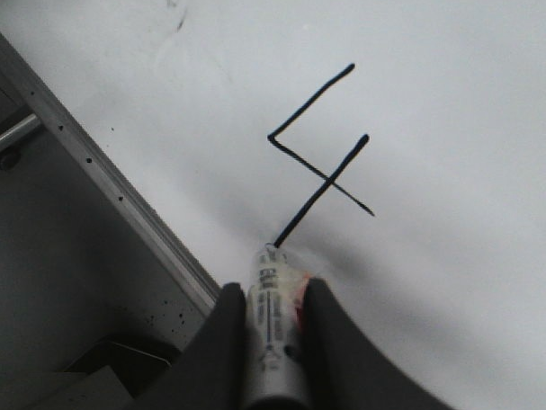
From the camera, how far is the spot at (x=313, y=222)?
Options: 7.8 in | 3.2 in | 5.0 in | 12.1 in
7.8 in

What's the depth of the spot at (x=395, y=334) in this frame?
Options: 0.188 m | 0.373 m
0.188 m

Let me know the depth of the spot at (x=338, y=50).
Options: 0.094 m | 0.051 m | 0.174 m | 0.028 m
0.174 m

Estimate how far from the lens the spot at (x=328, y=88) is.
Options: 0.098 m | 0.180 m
0.180 m

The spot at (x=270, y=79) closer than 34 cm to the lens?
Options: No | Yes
Yes

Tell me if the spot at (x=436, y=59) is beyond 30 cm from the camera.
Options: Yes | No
No

